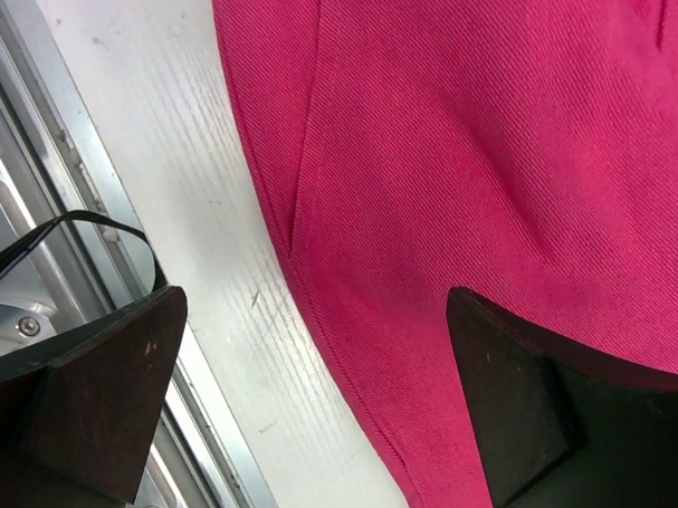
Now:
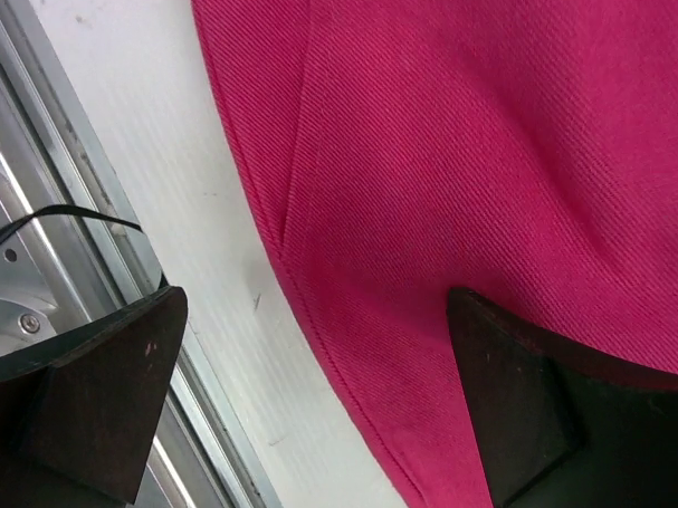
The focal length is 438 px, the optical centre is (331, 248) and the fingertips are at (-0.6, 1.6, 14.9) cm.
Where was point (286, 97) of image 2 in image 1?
[295, 121]
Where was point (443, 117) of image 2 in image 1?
[425, 143]
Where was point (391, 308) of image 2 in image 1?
[379, 298]
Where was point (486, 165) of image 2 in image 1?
[459, 182]
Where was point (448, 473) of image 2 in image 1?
[423, 439]
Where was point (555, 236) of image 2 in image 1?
[511, 237]
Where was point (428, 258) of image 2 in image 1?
[411, 257]
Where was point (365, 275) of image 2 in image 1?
[356, 272]
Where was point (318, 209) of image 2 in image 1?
[318, 216]
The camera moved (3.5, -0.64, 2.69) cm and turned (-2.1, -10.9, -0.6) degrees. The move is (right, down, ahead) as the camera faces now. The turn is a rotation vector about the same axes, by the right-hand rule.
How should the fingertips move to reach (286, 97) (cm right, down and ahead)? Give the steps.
In image 1: (295, 121)
Lens distortion: small
Without the rotation = (295, 121) rotated by (2.1, 10.9, 0.6) degrees = (380, 103)
Shift in x = 380 − 286 = 94 px
Pixels from centre = 380 − 331 = 49 px
Depth = (focal length × move right − pixels from centre × move ahead) / shift = (438 × 3.5 − 49 × 2.69) / 94 = (1533 − 131.81) / 94 = 1401.19 / 94 = 14.9 cm
Right of the camera = (x − centre x) × depth / focal length = (286 − 331) × 14.9 / 438 = -1.5 cm
Down from the camera = (y − centre y) × depth / focal length = (97 − 248) × 14.9 / 438 = -5.1 cm
Offset = (right, down, depth) − fingertips = (-1.5, -5.1, 14.9) − (-0.6, 1.6, 14.9) = (-0.9, -6.7, 0.0) cm
Between the fingers? no
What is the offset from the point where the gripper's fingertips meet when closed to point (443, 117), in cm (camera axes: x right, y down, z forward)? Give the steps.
In image 1: (425, 143)
Lens distortion: small
Without the rotation = (425, 143) rotated by (2.1, 10.9, 0.6) degrees = (520, 120)
Shift in x = 520 − 443 = 77 px
Pixels from centre = 520 − 331 = 189 px
Depth = (focal length × move right − pixels from centre × move ahead) / shift = (438 × 3.5 − 189 × 2.69) / 77 = (1533 − 508.41) / 77 = 1024.59 / 77 = 13.3 cm
Right of the camera = (x − centre x) × depth / focal length = (443 − 331) × 13.3 / 438 = 3.4 cm
Down from the camera = (y − centre y) × depth / focal length = (117 − 248) × 13.3 / 438 = -4.0 cm
Offset = (right, down, depth) − fingertips = (3.4, -4.0, 13.3) − (-0.6, 1.6, 14.9) = (4.0, -5.6, -1.6) cm
Between the fingers? no
